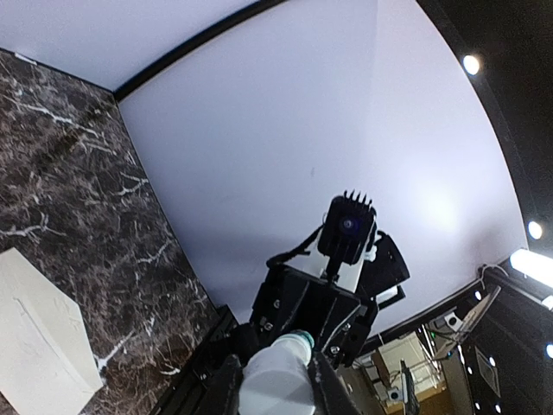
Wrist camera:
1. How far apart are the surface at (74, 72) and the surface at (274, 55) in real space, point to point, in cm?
Approximately 54.2 centimeters.
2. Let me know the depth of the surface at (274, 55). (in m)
0.753 meters.
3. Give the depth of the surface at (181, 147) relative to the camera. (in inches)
I'd say 31.8 inches.
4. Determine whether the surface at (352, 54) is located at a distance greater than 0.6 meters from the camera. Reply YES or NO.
YES
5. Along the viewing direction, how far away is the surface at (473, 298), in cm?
70.7 centimeters from the camera.
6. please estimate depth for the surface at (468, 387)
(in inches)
Approximately 156.8 inches.
